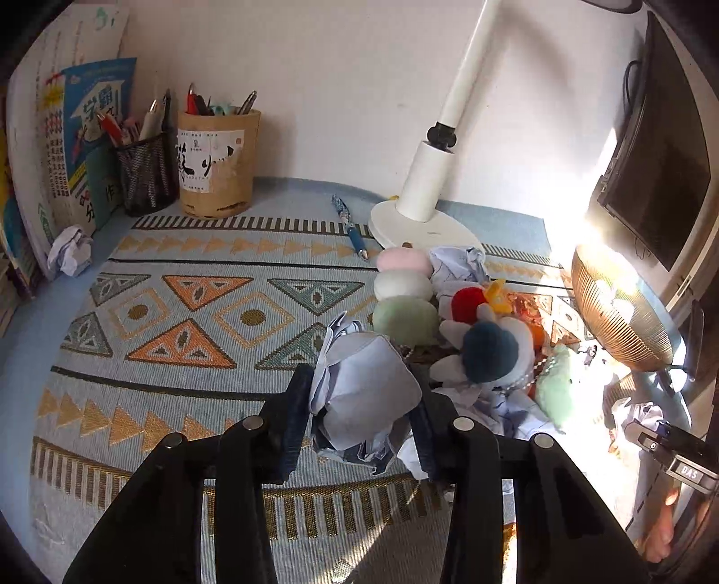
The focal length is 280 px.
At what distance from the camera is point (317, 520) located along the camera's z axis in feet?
0.36

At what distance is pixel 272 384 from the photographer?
16.5 cm

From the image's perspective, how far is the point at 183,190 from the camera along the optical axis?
0.25 m

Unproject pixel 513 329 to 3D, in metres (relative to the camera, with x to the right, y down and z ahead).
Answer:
(0.102, 0.019, 0.158)

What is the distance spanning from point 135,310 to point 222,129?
0.613ft

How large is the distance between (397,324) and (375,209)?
19.1 cm

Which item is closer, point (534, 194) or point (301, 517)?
point (301, 517)

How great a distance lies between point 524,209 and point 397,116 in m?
0.32

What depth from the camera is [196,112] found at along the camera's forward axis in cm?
20.8

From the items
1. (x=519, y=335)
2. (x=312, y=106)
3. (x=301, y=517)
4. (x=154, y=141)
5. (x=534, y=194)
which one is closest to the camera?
(x=301, y=517)

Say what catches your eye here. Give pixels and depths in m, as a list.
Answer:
- patterned tabletop (179, 314): 0.182 m
- crumpled paper ball (366, 404): 0.091 m

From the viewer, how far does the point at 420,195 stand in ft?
1.05

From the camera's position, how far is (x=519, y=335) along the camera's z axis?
155 millimetres

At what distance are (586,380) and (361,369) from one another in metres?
0.15

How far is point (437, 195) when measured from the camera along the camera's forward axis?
1.069 ft

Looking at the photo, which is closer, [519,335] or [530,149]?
[519,335]

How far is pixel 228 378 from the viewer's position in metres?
0.16

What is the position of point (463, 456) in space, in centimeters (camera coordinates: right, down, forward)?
(3.0, 4.3, 6.3)
